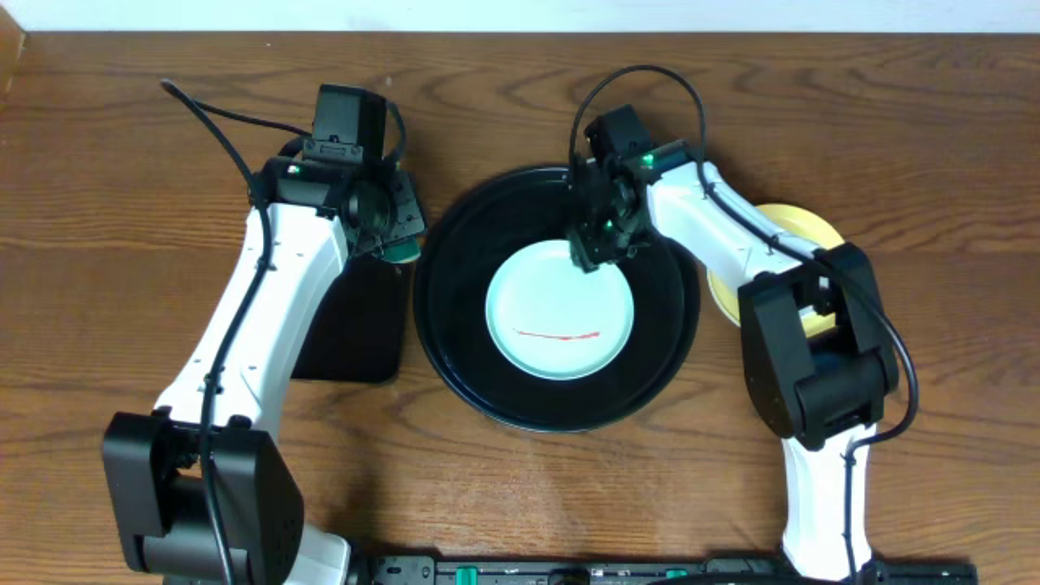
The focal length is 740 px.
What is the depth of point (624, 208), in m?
0.709
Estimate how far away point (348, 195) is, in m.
0.560
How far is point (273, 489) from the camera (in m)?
0.441
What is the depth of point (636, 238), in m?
0.815
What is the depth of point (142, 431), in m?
0.420
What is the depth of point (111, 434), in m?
0.418
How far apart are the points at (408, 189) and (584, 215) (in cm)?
22.6
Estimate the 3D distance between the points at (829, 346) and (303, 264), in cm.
38.1
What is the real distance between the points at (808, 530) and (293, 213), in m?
0.500
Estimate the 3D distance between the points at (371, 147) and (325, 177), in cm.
9.3
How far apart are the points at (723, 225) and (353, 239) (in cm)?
29.5
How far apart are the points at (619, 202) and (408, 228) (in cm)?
20.8
